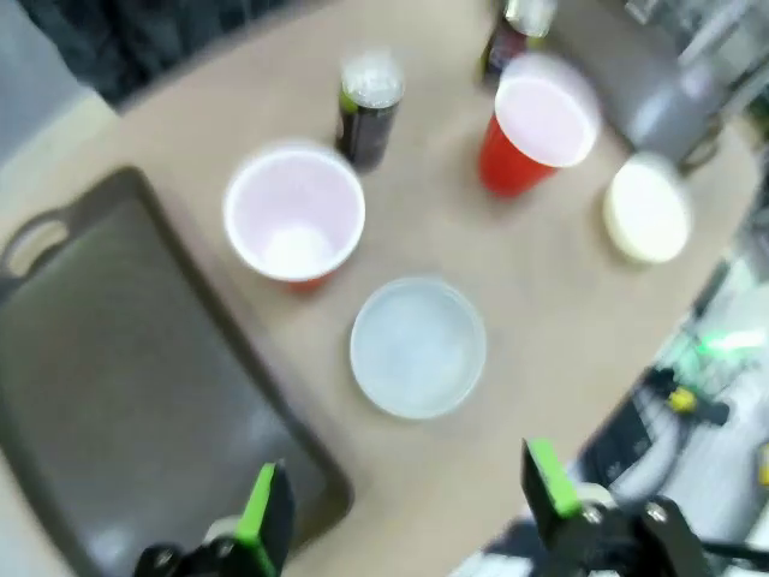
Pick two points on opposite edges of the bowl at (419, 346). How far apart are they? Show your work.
Physical size: about 11.8 cm
Opposite edges: (367, 397), (467, 298)
Apparent size = sqrt((467 - 367)^2 + (397 - 298)^2) = 141 px
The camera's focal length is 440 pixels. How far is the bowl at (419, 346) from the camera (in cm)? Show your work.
Depth = focal length * physical size / apparent size = 440 * 11.8 / 141 = 36.8 cm
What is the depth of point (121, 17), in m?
0.346
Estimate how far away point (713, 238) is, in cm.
50.2
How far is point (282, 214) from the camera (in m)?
0.374
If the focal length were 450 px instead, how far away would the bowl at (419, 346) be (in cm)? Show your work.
Depth = focal length * physical size / apparent size = 450 * 11.8 / 141 = 37.7 cm
